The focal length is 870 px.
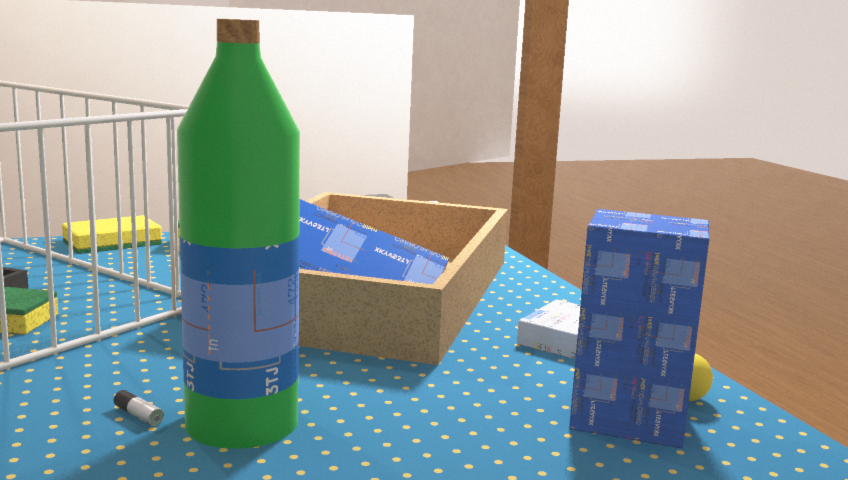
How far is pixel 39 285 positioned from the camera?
1.007m

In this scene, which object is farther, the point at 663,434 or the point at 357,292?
the point at 357,292

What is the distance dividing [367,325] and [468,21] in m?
5.239

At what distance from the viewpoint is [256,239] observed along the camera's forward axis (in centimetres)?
61.8

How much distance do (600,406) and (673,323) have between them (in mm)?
91

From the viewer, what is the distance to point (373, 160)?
168.4cm

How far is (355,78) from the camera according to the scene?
163.2 centimetres

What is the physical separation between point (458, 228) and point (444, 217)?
0.079ft

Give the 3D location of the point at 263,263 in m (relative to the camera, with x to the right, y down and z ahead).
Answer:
(-0.115, 0.017, 0.625)

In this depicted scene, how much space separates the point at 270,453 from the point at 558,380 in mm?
285

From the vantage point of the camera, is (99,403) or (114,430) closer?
(114,430)

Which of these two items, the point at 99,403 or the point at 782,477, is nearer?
the point at 782,477

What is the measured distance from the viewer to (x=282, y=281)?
25.19 inches

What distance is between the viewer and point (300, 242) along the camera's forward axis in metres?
0.897

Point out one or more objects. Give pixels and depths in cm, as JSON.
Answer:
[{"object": "box", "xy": [638, 325], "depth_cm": 67.1}]

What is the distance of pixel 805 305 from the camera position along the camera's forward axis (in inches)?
127.25

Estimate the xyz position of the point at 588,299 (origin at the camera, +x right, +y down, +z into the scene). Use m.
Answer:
(0.128, 0.046, 0.678)

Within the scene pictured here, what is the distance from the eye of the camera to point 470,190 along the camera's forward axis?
512.9 centimetres
